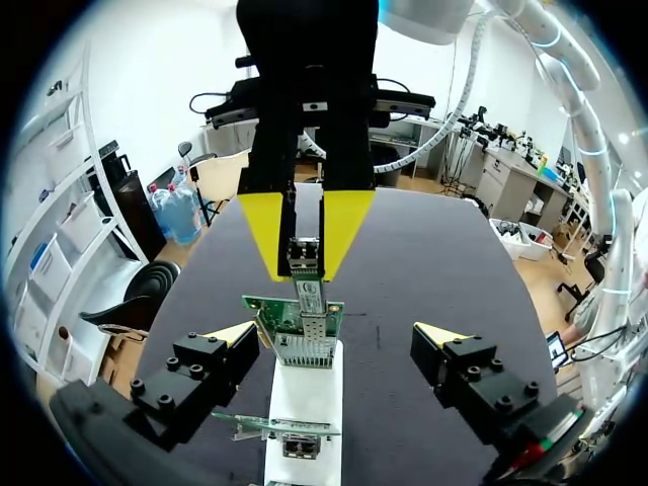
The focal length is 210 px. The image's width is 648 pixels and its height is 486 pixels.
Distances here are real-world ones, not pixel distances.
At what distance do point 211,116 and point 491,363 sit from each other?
0.620 feet

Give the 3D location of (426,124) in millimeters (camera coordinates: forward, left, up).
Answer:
(1898, -1020, 1359)

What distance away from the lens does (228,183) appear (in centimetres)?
122.3

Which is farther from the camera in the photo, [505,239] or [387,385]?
[505,239]

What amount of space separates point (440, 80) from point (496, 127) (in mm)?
1192

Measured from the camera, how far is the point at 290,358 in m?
0.192

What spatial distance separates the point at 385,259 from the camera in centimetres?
36.2

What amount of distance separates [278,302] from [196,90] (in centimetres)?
290.0

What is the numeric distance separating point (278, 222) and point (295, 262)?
0.020 meters

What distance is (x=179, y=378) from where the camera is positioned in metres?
0.048

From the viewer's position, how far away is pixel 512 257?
137.7 cm

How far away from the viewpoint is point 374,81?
9.3 cm

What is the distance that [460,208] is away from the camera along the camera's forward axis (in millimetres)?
510

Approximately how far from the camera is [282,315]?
0.458 ft

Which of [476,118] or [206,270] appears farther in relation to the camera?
[476,118]

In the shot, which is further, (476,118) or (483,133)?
(476,118)

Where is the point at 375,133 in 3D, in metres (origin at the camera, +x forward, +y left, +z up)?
(2.386, -0.519, 1.447)
